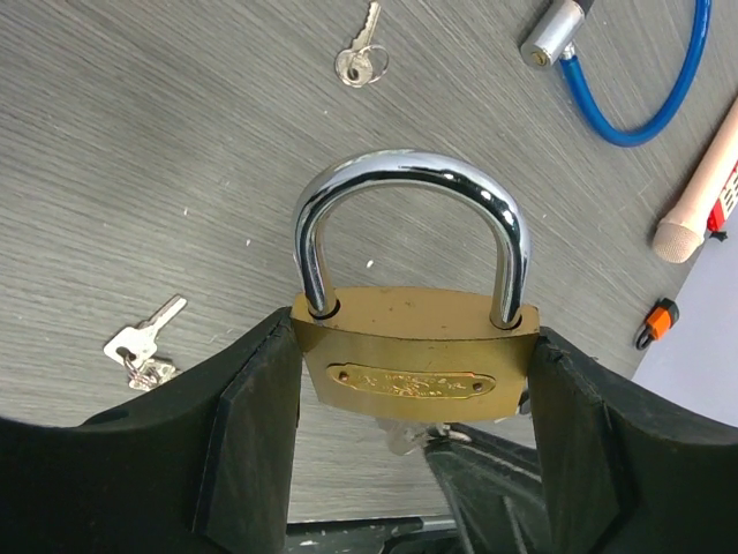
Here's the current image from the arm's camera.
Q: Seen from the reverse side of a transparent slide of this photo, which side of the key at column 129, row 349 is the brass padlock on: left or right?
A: left
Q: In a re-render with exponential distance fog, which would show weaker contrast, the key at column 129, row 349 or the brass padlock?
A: the key
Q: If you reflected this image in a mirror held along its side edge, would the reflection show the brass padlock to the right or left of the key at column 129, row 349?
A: left
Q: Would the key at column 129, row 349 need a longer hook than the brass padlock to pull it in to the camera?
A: yes
